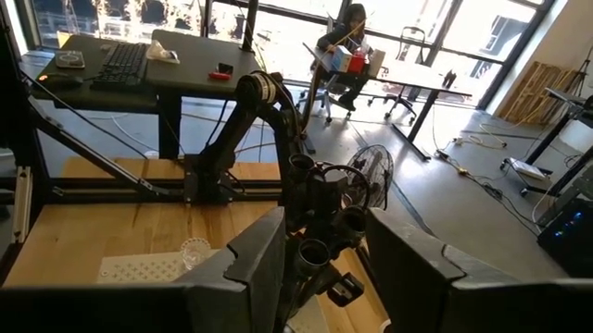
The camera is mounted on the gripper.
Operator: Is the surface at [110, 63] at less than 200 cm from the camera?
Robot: Yep
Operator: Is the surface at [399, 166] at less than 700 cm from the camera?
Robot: Yep
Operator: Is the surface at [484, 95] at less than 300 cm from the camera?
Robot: Nope
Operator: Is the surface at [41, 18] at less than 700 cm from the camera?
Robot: Yep
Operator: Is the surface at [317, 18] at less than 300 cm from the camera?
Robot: Nope
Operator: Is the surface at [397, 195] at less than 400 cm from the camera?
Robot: Yep
